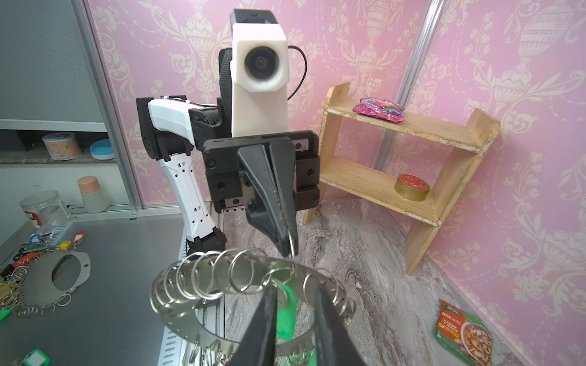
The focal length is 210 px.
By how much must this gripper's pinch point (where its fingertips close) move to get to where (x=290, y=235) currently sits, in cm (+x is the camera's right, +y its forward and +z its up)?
(-0.1, 2.2, 2.1)

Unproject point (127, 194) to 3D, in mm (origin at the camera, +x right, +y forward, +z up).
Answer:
(-578, 709, -51)

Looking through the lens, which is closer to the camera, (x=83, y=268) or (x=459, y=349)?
(x=459, y=349)

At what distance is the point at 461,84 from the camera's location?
2.165 feet

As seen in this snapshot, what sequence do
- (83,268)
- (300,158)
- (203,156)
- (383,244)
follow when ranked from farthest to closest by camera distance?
1. (383,244)
2. (83,268)
3. (300,158)
4. (203,156)

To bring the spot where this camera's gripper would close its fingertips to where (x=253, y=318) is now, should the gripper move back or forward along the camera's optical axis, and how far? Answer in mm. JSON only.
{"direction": "back", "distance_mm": 22}

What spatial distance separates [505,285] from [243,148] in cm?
80.6

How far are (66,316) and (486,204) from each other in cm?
111.2

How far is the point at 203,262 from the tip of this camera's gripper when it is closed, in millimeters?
53

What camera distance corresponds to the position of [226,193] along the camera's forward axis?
0.182m

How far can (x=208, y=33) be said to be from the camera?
58.6cm

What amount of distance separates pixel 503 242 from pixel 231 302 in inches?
29.85

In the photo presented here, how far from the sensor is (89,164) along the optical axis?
2.272 feet

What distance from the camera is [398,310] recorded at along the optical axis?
1.913 ft

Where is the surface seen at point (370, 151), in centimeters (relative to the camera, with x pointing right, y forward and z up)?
(35.4, 96.6, 11.9)

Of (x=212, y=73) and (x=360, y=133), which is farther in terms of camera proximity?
(x=360, y=133)

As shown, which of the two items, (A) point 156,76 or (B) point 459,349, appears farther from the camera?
(A) point 156,76

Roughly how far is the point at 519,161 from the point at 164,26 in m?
0.997

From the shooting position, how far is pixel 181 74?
24.17 inches

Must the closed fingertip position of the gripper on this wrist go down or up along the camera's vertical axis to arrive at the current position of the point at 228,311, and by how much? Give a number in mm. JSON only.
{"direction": "down", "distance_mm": 265}

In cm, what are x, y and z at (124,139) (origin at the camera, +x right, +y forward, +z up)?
(-53.8, 65.0, 11.6)

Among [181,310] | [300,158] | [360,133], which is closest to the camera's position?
[181,310]

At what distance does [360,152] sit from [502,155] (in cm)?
47.3

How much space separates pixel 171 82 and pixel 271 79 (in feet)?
2.077

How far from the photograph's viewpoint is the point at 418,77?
805 mm

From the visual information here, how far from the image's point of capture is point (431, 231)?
59.1cm

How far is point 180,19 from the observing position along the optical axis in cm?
55.5
